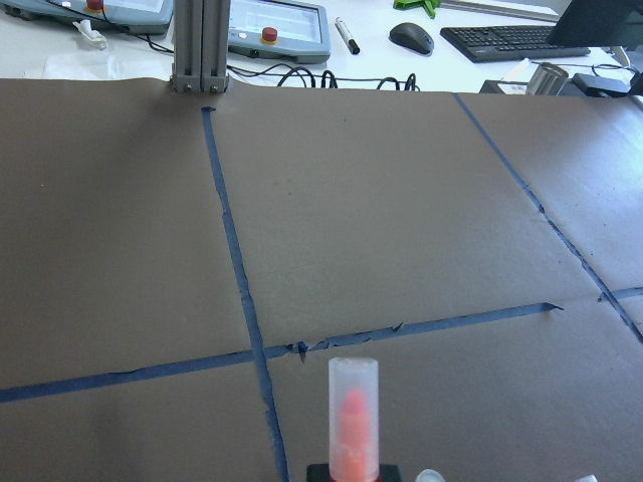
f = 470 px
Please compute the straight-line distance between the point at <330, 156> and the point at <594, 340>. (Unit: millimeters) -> ~353 mm
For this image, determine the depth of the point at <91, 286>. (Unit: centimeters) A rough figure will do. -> ~39 cm
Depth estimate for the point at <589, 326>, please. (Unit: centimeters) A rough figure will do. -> ~48 cm
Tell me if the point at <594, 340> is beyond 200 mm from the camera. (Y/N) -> Y
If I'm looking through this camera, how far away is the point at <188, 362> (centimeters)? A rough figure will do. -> ~37 cm
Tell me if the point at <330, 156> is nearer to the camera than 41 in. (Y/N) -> Y
